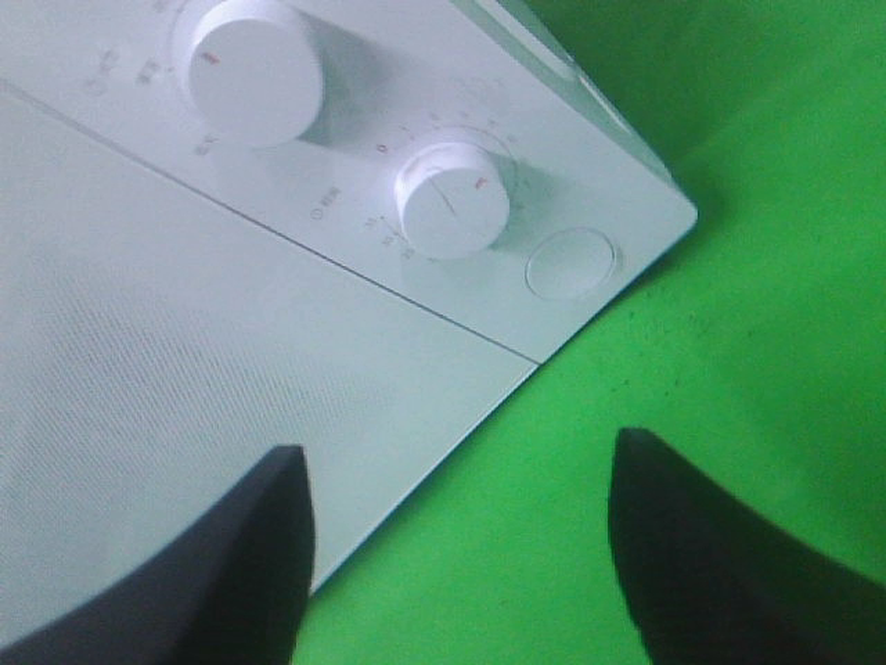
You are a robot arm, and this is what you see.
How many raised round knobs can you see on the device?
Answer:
There are two raised round knobs.
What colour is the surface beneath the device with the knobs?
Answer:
Bright green
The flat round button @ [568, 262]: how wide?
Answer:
Roughly 0.034 m
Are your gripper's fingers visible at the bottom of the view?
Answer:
Yes, two dark fingers are visible at the bottom.
